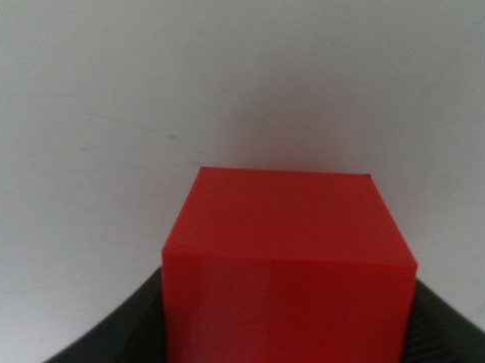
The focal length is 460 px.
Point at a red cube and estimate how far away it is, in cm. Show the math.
Position in the image: (286, 264)
Opposite edges: (162, 265), (416, 265)
Size in pixels = 416 - 162 = 254 px
Real size ≈ 5.3 cm
Distance = focal length · real size / size in pixels = 460 · 5.3 / 254 = 9.6 cm
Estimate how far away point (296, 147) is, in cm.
14.5
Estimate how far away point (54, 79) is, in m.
0.138
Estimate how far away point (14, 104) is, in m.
0.141
